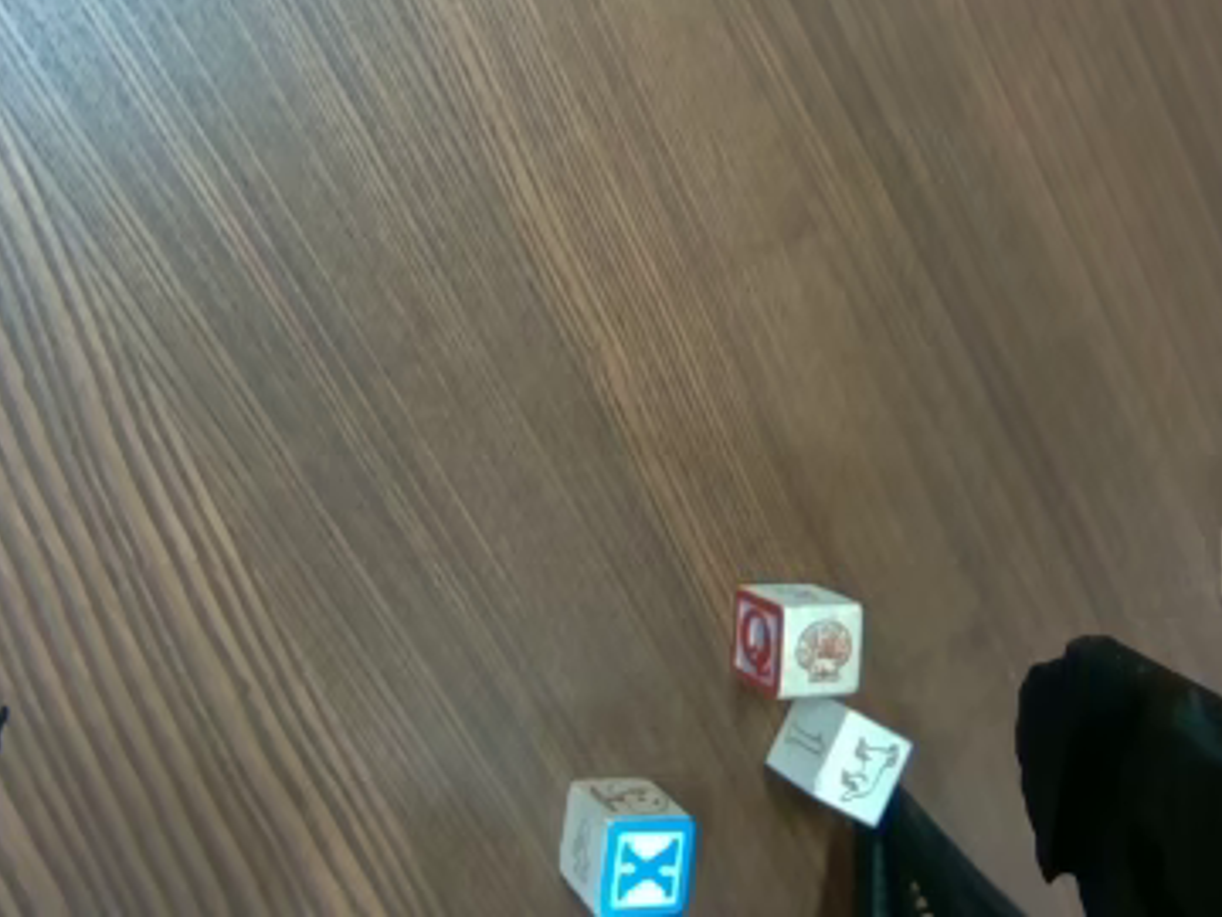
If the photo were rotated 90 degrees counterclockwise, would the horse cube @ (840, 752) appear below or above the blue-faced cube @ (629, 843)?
Above.
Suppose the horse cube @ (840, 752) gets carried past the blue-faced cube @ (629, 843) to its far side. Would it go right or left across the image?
Left.
